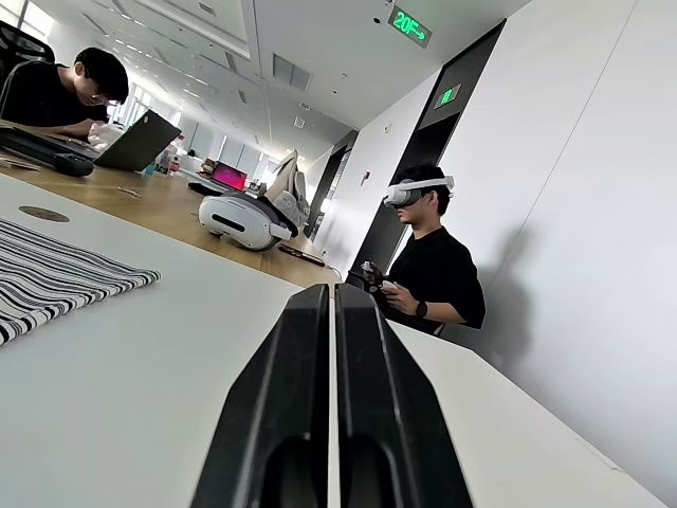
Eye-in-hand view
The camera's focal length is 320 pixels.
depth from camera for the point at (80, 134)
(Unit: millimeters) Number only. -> 1264
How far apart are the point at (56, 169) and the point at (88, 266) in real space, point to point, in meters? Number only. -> 0.522
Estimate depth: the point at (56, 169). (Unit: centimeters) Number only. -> 66.4
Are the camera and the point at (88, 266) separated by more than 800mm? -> No
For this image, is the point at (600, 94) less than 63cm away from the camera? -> No
